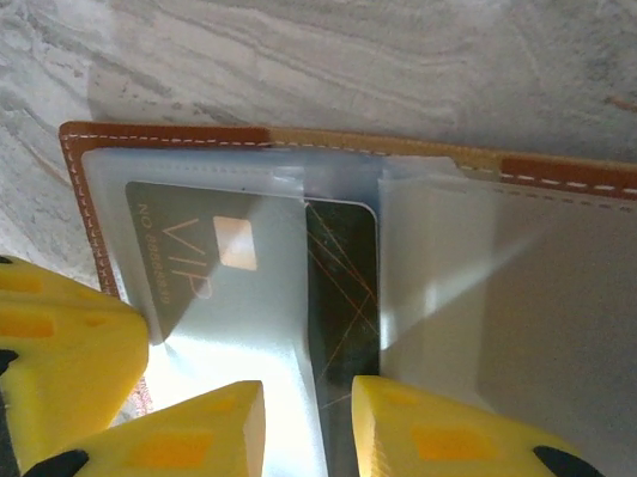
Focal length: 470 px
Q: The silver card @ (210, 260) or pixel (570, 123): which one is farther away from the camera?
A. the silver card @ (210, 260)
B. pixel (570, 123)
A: A
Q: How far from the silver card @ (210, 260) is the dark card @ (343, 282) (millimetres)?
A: 30 millimetres
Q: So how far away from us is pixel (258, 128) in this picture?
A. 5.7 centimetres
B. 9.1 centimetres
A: B
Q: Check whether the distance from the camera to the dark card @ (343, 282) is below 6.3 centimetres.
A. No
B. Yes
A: A
